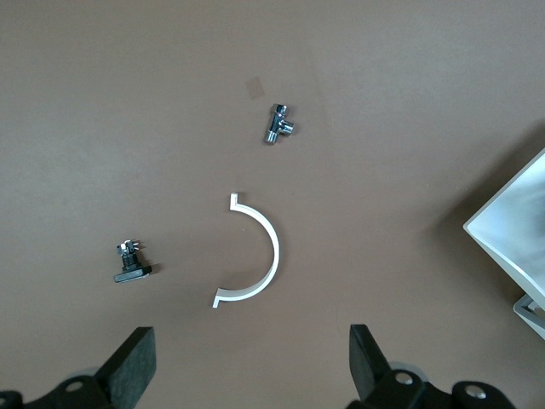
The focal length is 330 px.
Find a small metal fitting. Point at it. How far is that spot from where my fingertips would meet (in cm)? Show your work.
Where the fingertips would meet: at (254, 333), depth: about 16.4 cm
Small metal fitting: at (278, 123), depth: about 50.6 cm
Forward = object depth - fingertip depth = 50.6 - 16.4 = 34.2 cm
Right of the fingertips: about 1.6 cm
Down from the fingertips: about -19.1 cm
Total distance = sqrt(forward^2 + right^2 + down^2) = sqrt(34.2^2 + 1.6^2 + (-19.1)^2) = 39.2 cm
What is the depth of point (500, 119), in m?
0.510
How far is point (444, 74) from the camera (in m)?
0.500
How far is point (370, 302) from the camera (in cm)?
56.3
